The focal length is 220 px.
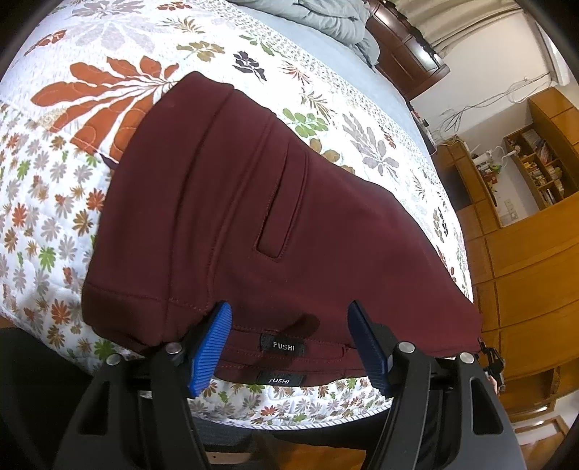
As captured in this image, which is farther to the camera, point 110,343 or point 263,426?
point 263,426

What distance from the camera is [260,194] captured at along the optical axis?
13.5 cm

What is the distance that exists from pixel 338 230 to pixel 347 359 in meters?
0.103

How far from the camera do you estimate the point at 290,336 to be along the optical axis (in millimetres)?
129

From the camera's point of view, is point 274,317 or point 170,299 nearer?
point 170,299

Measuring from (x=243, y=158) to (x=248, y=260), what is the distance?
0.064 m

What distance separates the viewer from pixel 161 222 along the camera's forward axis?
9.4cm

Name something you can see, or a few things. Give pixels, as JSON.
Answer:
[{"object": "grey duvet", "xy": [325, 14]}, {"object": "floral quilt", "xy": [54, 202]}]

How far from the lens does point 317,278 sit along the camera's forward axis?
0.514 feet

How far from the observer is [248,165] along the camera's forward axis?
13.2cm

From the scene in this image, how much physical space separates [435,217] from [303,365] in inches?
20.71

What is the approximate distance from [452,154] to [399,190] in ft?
6.991

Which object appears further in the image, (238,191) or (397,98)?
(397,98)

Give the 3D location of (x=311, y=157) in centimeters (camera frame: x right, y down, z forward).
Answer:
(1.9, -7.7, 18.1)

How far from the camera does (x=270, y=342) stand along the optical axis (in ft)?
0.400

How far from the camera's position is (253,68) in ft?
0.802

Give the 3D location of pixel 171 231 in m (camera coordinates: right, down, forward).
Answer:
(-0.057, -0.007, 0.097)

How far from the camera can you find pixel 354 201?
0.640 ft
